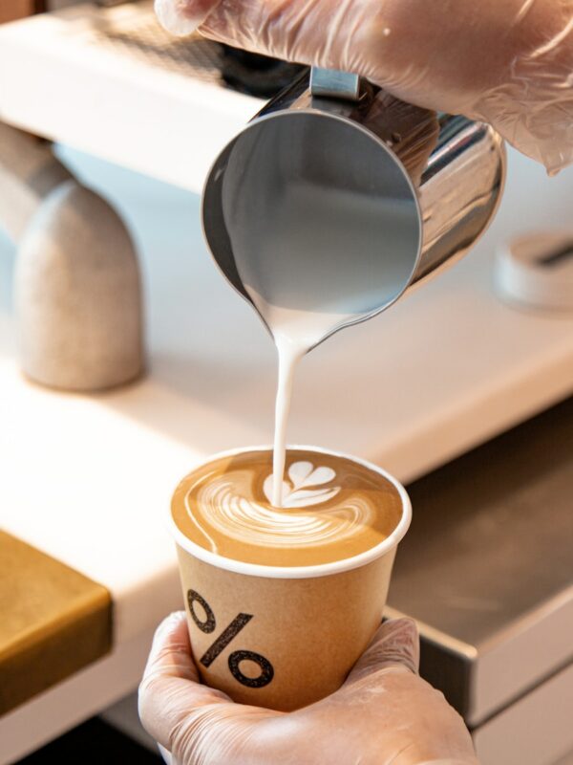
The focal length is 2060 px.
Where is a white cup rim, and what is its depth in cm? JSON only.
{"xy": [310, 568], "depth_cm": 73.9}
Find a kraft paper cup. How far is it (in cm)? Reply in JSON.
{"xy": [284, 614], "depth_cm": 75.5}
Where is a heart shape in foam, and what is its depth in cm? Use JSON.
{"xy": [304, 485], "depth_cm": 79.9}
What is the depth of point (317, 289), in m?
0.79
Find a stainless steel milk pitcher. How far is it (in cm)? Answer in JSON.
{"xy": [360, 166], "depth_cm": 75.0}
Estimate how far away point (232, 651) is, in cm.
77.4
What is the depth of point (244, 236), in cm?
77.8
